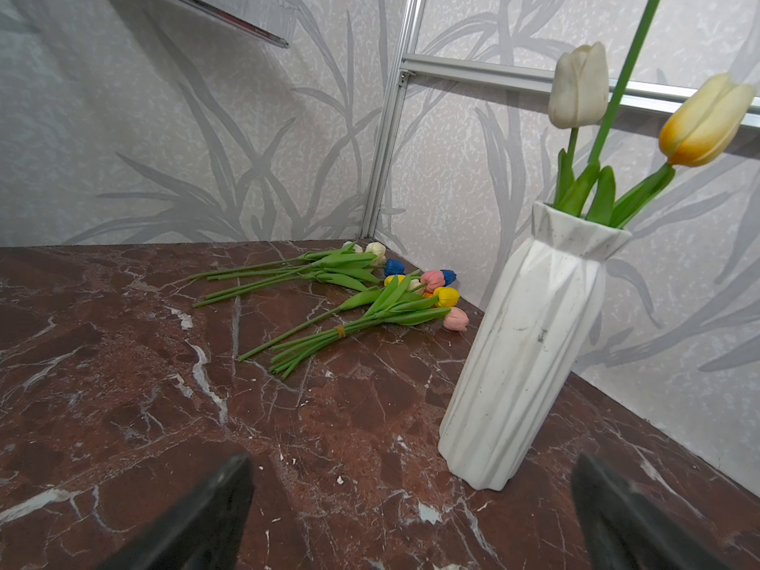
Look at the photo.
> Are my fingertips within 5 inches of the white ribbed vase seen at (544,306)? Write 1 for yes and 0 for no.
0
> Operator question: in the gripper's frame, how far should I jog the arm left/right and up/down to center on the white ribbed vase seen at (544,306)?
Right by 101 millimetres / down by 34 millimetres
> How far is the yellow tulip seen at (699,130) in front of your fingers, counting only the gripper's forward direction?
Around 149 millimetres
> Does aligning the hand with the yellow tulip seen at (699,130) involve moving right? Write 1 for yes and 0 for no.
1
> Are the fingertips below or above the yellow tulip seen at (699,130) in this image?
Below
